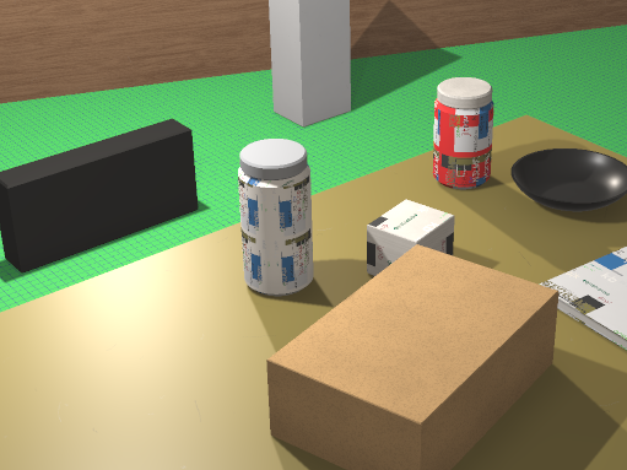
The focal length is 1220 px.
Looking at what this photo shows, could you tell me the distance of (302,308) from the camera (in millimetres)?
1173

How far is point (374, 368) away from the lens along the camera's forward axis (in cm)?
95.4

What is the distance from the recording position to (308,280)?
119.8 cm

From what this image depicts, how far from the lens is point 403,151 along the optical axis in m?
2.968

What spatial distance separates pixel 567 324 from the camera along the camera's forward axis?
113.7 centimetres

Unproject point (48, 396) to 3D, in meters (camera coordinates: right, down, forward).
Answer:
(-0.229, 0.140, 1.061)

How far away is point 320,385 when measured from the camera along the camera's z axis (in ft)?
3.092

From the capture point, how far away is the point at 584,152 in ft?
4.579

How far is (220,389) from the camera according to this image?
1.064 m

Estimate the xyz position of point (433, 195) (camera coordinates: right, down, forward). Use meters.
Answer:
(0.135, -0.044, 1.369)

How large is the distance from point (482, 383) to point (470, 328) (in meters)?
0.054

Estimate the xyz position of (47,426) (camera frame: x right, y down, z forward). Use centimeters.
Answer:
(-22.3, 16.0, 102.6)

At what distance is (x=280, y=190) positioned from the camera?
1131 mm

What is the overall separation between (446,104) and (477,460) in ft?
1.600

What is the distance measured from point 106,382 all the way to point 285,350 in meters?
0.191

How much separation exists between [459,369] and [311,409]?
0.396 ft
